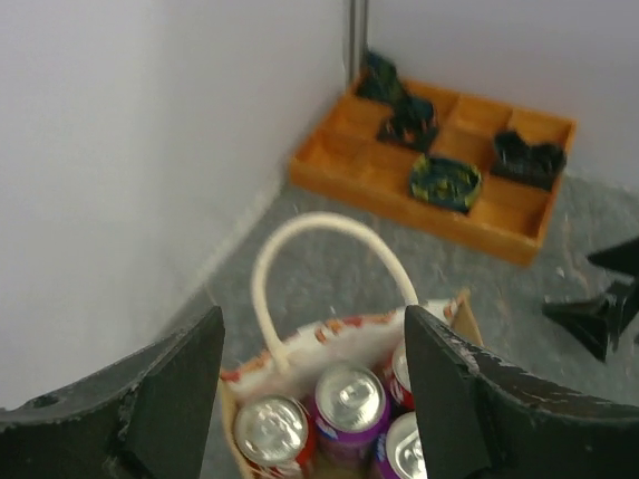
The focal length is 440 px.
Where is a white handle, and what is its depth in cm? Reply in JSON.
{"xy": [315, 220], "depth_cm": 29.5}
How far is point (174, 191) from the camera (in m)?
0.451
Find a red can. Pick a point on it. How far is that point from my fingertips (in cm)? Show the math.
Where the fingertips would meet: pixel (310, 312), depth ≈ 14.9 cm
Red can: pixel (274, 440), depth ≈ 32.7 cm
Forward = object depth - fingertip depth = 32.7 - 14.9 = 17.8 cm
Right of the fingertips ≈ -3.0 cm
Down from the fingertips ≈ 12.0 cm
Straight-line distance = √(forward² + right² + down²) = √(17.8² + (-3.0)² + 12.0²) = 21.7 cm
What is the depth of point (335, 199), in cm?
62.5
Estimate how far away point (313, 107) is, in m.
0.668
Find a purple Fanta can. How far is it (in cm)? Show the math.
Position in the image: (351, 406)
Edge pixels: (315, 415), (389, 415)
Span in pixels = 389 - 315 = 74 px
Physical span ≈ 5.9 cm
Depth = focal length × physical span / span in pixels = 440 × 5.9 / 74 = 35.1 cm
